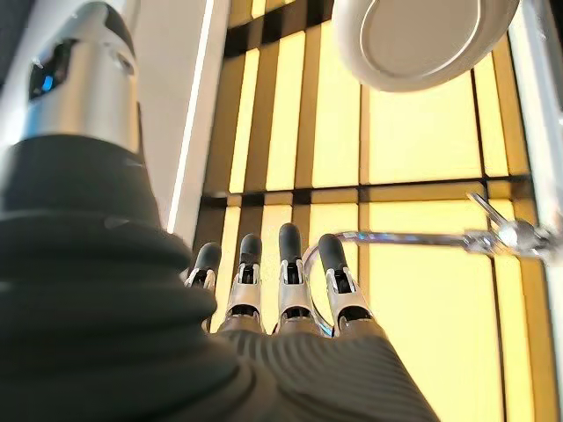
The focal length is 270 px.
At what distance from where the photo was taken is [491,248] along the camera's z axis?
1.459 feet

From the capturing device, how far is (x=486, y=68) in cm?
58.2

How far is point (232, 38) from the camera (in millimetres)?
917

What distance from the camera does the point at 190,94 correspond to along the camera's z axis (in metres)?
0.800

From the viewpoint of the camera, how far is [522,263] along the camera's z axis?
1.600 ft

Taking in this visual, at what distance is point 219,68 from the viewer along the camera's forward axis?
87.2 centimetres

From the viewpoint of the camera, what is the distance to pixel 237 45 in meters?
0.928
